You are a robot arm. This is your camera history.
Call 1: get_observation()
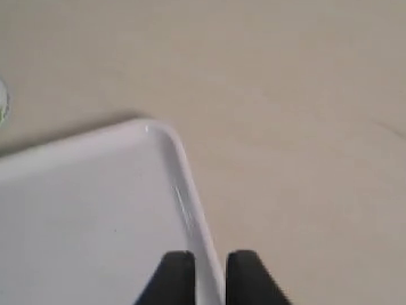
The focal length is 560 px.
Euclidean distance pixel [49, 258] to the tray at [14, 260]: 2.7 cm.
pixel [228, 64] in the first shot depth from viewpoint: 47.9 cm.
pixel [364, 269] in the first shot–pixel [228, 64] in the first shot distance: 19.8 cm.
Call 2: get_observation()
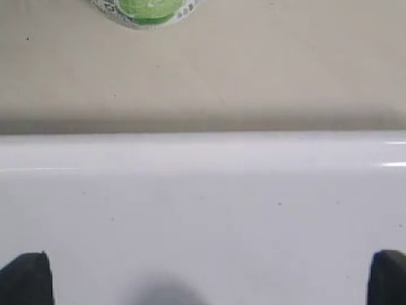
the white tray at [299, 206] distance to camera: 27.4 cm.
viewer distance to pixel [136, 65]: 29.3 cm.
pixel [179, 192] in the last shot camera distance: 27.5 cm.
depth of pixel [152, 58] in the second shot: 29.3 cm.
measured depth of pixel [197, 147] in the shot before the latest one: 45.8 cm.
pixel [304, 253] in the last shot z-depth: 26.9 cm.
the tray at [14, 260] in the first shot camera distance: 43.5 cm.
